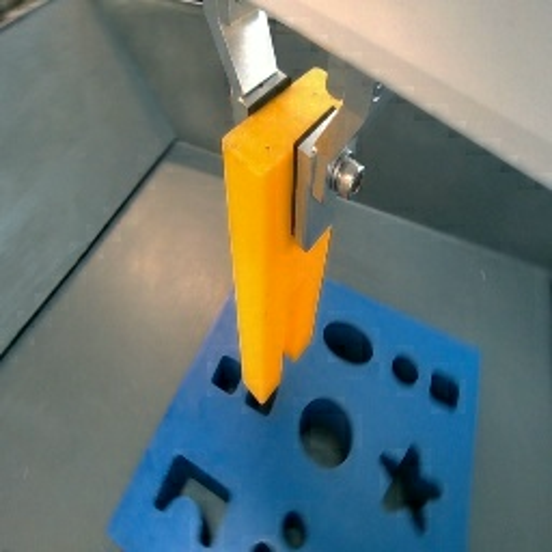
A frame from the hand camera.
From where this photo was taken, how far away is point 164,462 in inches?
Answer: Approximately 10.0 inches.
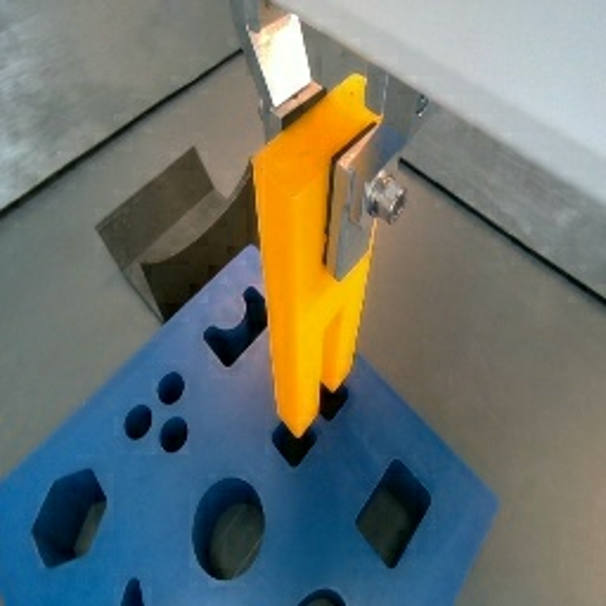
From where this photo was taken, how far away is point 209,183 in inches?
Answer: Approximately 15.7 inches.
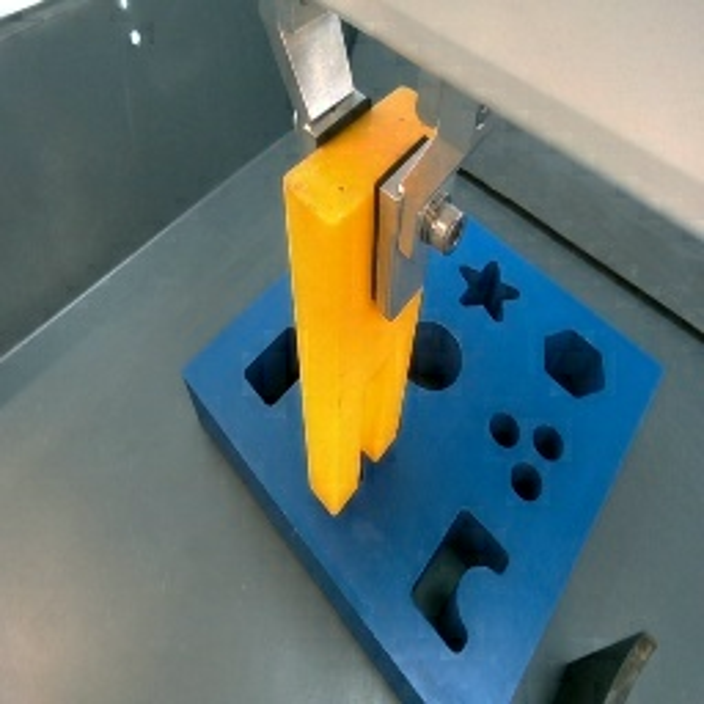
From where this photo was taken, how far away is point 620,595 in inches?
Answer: Approximately 10.4 inches.
